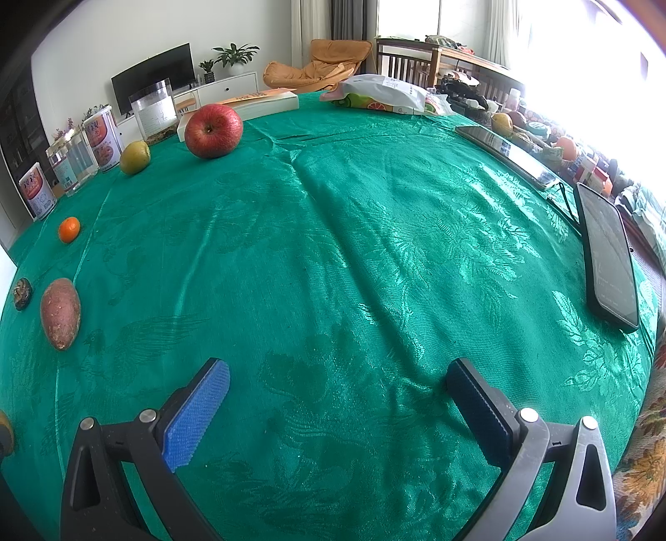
Operator: Estimate how far point [147, 243] lies from point [186, 247] in the physical scene. No need to be exact. Spell it out.
Robot: Five centimetres
Operator: From where this photo was taken, how far away is point [147, 243]? No need to be exact. Spell it out.
Robot: Seventeen centimetres
Operator: What is the distance between the camera and point [186, 247]? No need to be exact. Spell it out.
Robot: Sixteen centimetres
Operator: Is point [546, 364] less than 4 centimetres from the camera? Return a boolean.
Robot: False
Operator: Depth estimate for point [311, 494], please. No need to be exact. Spell it out.
Robot: Eight centimetres
